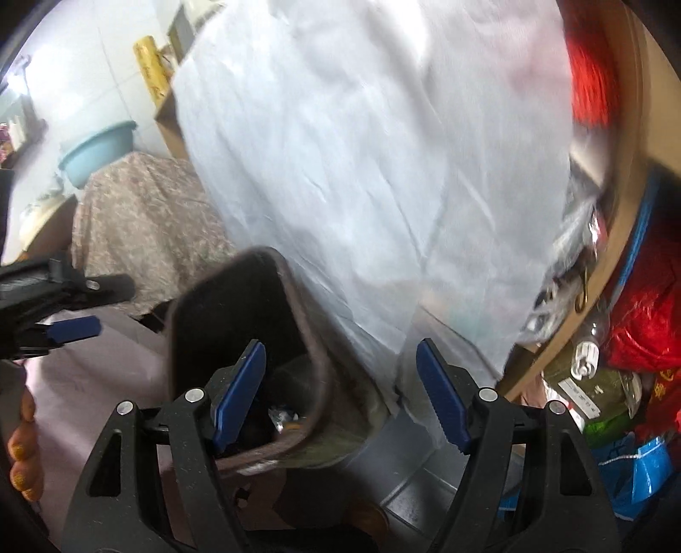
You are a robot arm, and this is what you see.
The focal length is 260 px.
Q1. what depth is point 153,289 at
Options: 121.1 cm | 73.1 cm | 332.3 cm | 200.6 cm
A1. 73.1 cm

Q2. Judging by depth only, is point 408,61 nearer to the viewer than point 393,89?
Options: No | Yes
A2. Yes

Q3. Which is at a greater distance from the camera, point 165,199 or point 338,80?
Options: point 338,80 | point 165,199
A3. point 165,199

